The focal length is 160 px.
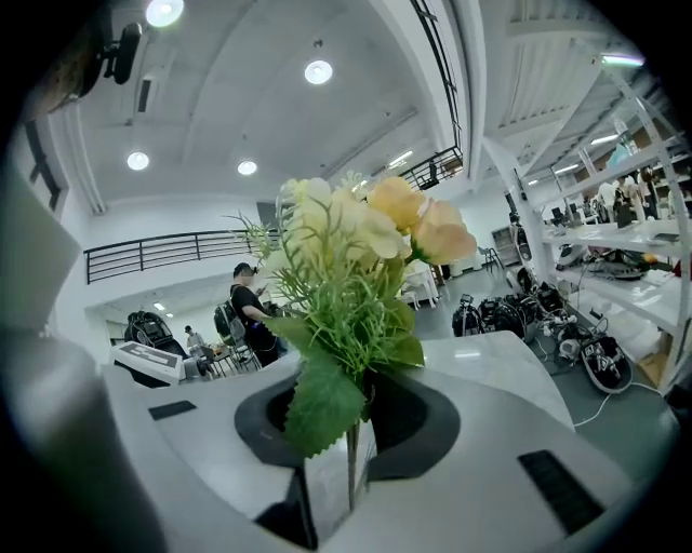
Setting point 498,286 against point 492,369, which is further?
point 498,286

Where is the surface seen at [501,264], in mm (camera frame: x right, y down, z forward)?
(3945, -385, 3365)

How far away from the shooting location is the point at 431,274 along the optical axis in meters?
3.299

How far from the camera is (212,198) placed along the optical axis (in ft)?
12.749

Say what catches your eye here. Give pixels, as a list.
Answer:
- flowers [363, 244]

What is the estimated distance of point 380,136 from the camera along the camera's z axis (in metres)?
4.799

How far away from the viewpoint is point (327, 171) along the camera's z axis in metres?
6.109

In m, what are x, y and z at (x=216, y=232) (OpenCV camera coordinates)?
(-3.814, -1.319, 3.825)

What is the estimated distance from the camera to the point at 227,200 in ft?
13.976

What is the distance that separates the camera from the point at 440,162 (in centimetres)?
383.9

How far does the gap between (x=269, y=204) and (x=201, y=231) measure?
8.824 ft

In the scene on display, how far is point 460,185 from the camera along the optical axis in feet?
11.780

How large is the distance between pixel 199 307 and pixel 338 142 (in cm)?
693.0

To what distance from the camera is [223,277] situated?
3851 millimetres

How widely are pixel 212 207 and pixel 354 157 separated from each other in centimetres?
540.3

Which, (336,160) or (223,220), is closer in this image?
(223,220)

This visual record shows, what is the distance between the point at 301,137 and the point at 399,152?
3746mm

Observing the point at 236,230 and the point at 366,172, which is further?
the point at 366,172
